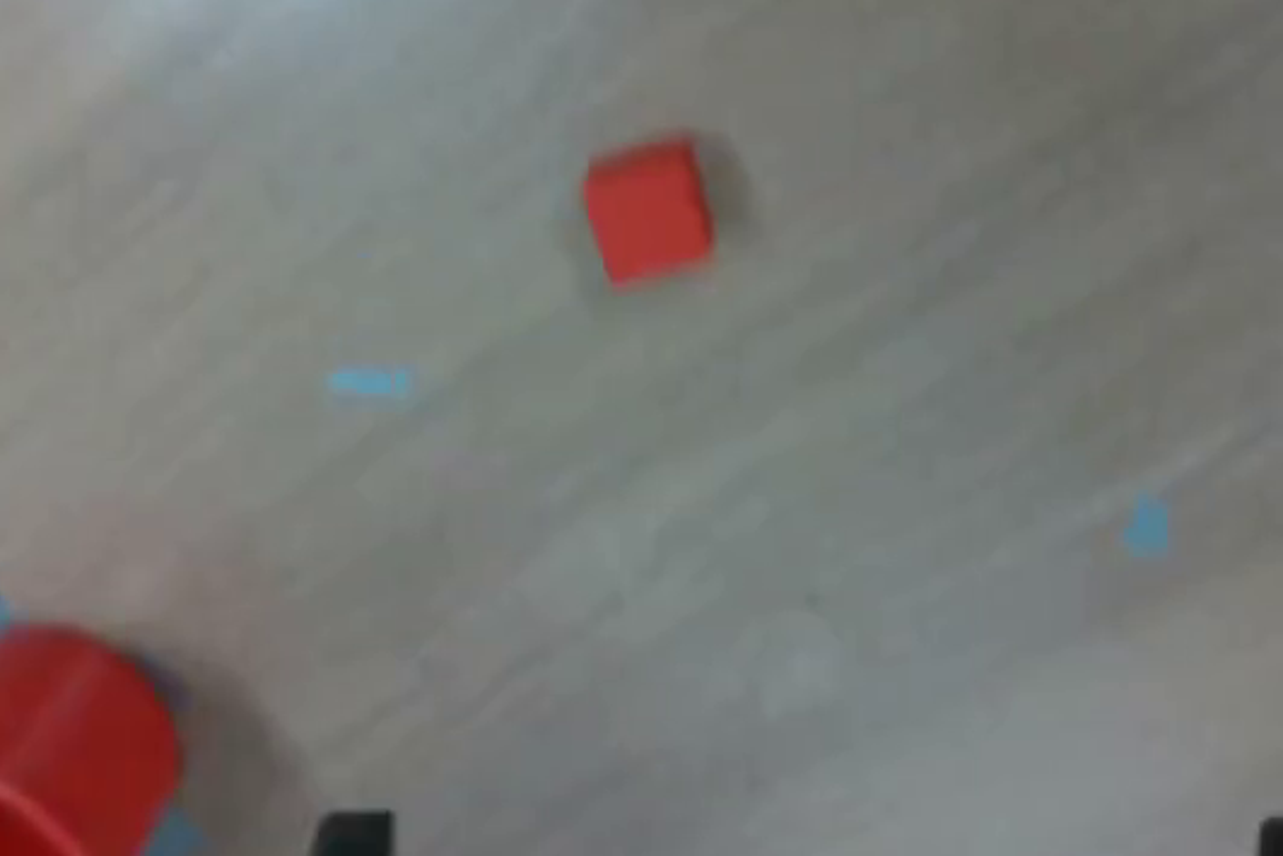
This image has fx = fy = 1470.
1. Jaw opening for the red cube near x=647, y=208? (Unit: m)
0.027m
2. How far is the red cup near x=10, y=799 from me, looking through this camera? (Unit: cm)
39.1cm
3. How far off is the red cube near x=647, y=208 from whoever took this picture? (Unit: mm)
347mm
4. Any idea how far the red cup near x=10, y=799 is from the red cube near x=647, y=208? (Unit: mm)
227mm
